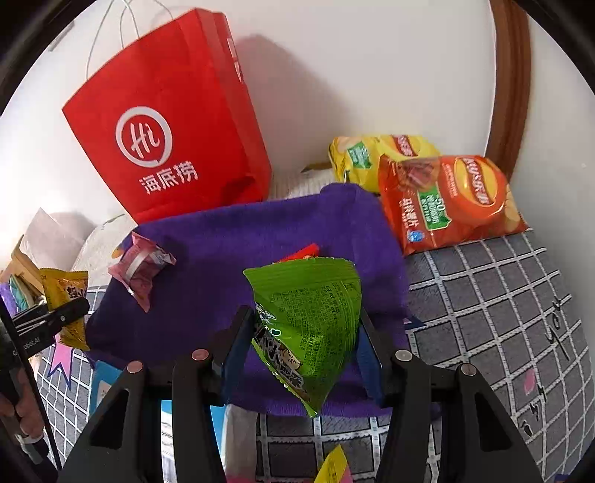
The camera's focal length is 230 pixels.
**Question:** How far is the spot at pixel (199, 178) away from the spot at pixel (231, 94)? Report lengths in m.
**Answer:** about 0.108 m

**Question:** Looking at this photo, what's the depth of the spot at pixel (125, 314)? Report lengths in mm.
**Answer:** about 221 mm

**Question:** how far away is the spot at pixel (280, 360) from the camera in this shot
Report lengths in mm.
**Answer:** about 97 mm

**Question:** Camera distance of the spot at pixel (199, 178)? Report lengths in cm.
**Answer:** about 24.8 cm

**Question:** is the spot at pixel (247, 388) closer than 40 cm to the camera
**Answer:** yep

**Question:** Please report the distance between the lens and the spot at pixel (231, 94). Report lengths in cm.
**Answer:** about 19.5 cm

